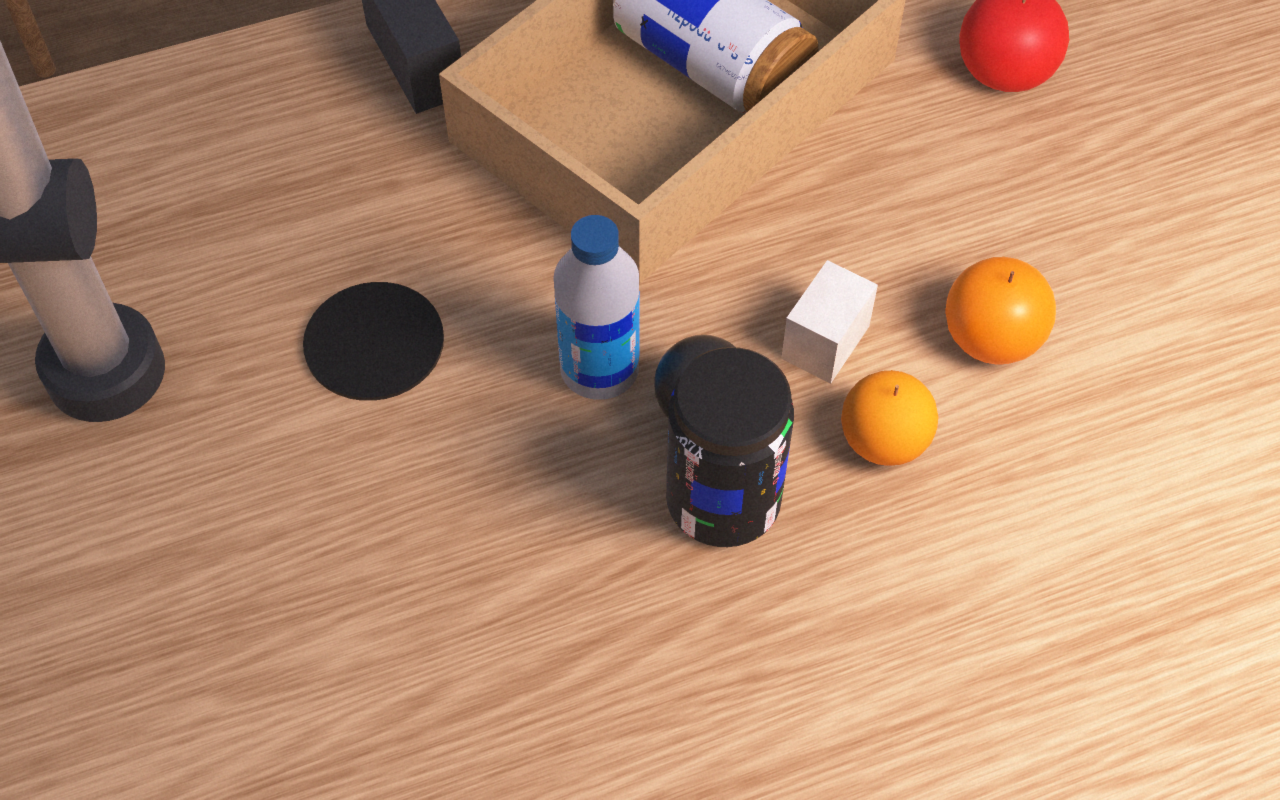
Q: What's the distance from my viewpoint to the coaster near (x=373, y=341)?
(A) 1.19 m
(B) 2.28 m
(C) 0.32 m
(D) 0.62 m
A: (A) 1.19 m
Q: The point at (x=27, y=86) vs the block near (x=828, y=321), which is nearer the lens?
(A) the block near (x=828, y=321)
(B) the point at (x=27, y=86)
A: (A) the block near (x=828, y=321)
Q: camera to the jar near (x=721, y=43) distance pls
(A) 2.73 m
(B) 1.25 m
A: (B) 1.25 m
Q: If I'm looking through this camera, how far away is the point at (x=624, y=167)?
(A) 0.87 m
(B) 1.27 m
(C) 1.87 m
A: (B) 1.27 m
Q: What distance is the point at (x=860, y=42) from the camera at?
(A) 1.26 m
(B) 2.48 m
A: (A) 1.26 m
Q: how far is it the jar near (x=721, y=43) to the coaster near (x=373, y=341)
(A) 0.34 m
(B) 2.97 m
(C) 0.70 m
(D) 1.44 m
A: (A) 0.34 m
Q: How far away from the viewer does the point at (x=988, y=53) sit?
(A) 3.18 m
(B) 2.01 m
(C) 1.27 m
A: (C) 1.27 m
